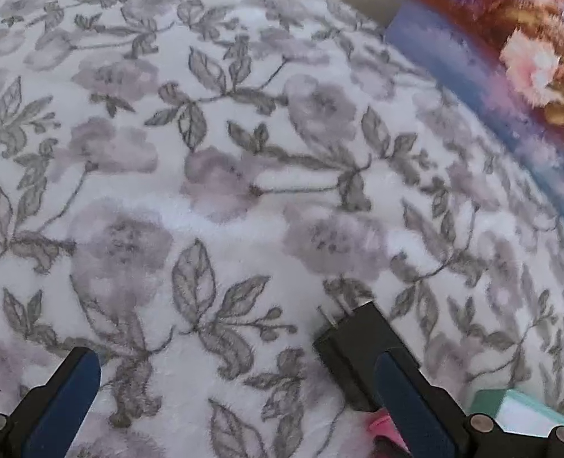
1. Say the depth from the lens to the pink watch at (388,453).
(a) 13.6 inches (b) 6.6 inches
(b) 6.6 inches
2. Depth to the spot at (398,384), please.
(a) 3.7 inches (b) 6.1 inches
(a) 3.7 inches
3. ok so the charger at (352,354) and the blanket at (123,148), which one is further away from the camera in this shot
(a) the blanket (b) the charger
(a) the blanket
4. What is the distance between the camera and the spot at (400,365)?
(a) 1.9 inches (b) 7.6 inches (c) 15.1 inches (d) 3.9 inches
(d) 3.9 inches
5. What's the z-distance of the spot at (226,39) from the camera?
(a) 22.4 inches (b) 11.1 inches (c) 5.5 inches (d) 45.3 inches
(b) 11.1 inches
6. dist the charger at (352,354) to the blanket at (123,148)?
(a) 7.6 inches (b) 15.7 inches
(a) 7.6 inches
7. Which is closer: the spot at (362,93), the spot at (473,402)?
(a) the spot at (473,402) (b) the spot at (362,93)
(a) the spot at (473,402)
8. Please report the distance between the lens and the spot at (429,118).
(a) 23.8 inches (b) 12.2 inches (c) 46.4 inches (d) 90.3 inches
(b) 12.2 inches
